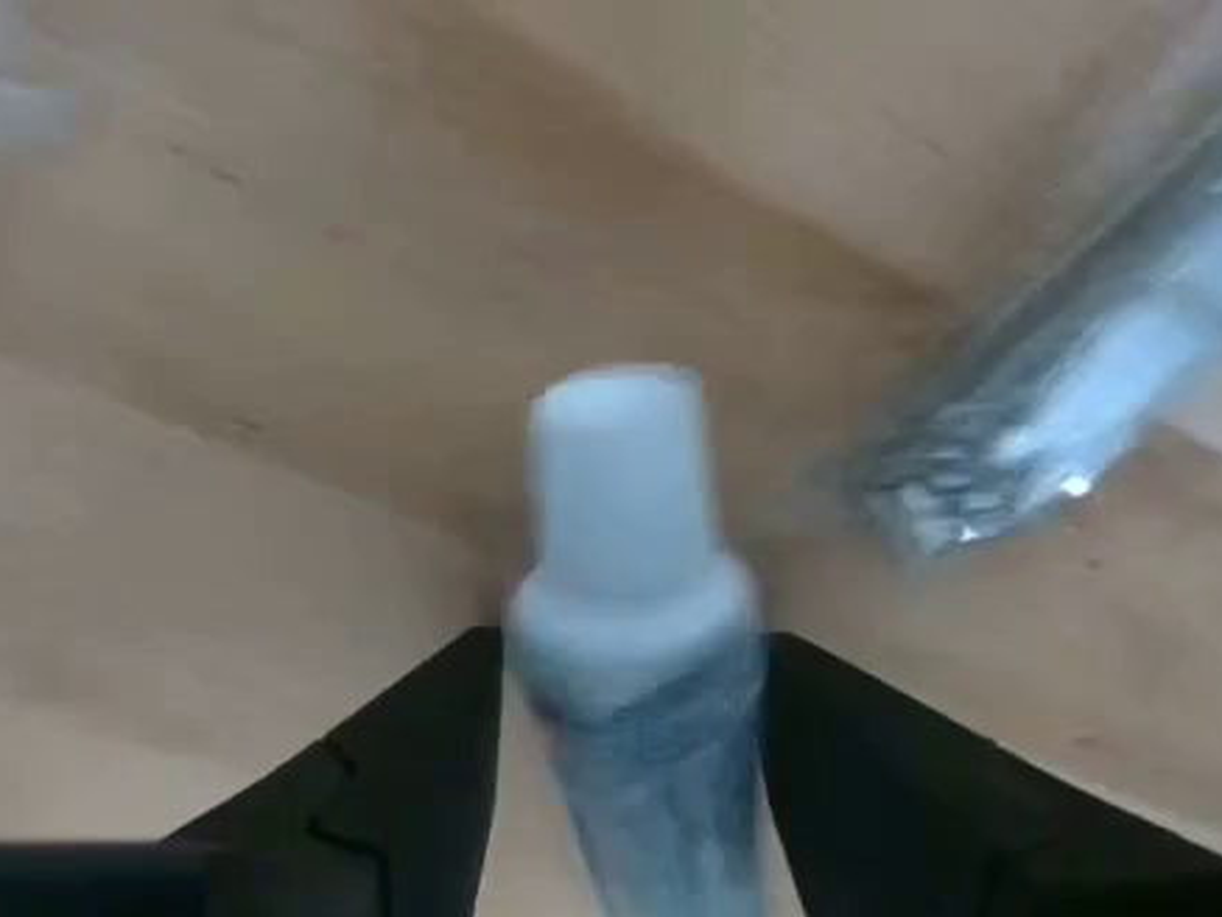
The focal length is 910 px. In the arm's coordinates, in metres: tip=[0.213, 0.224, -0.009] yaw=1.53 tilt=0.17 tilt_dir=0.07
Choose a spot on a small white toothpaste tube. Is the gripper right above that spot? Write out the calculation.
Small white toothpaste tube: pixel (633, 644)
Spot straight below the gripper: (643, 642)
Gap right in the picture ≈ -0.003 m
Gap up in the picture ≈ 0.008 m
Picture right, in the arm's axes = (cos(yaw), sin(yaw)) = (cos(1.53), sin(1.53)) = (0.041, 0.999)
Picture up, in the arm's axes = (-sin(yaw), cos(yaw)) = (-0.999, 0.041)
Move = gap right · picture right + gap up · picture up = -0.003 · (0.041, 0.999) + 0.008 · (-0.999, 0.041) = (-0.008, -0.003) m
Target = tip + move = (0.213, 0.224) + (-0.008, -0.003) = (0.205, 0.221) m
Distance to move = √((-0.008)² + (-0.003)²) = 0.009 m
Lined up (within 0.02 m)? 0.009 < 0.02, so yes
